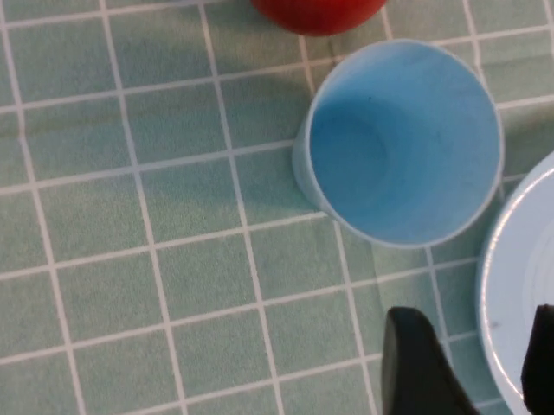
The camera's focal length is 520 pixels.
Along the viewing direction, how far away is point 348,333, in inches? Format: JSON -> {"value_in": 11.2}
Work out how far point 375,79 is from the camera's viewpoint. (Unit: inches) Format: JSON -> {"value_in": 10.1}
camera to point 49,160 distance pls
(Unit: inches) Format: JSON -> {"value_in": 10.5}
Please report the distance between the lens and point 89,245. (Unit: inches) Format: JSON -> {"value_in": 10.6}
